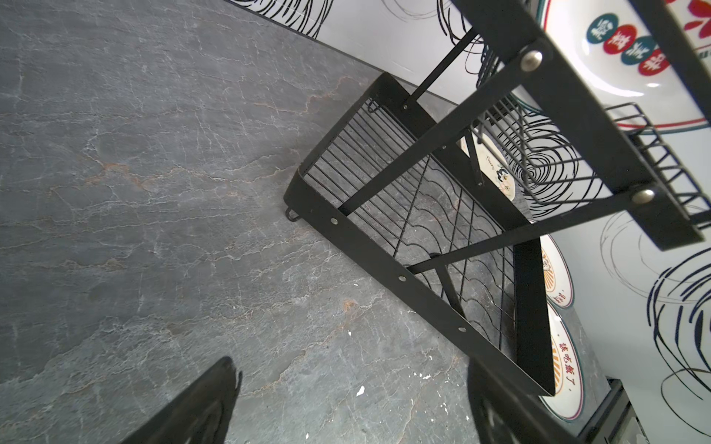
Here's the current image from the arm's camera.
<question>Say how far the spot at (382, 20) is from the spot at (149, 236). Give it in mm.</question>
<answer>Just about 529 millimeters.</answer>
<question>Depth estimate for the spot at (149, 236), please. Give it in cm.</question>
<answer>Around 21.6 centimeters.</answer>
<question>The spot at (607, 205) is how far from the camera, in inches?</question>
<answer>The spot at (607, 205) sits about 5.7 inches away.</answer>
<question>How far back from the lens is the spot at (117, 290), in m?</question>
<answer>Approximately 0.193 meters.</answer>
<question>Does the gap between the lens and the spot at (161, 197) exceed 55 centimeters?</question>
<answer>nope</answer>
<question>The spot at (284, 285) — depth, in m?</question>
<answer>It's 0.262 meters away.</answer>
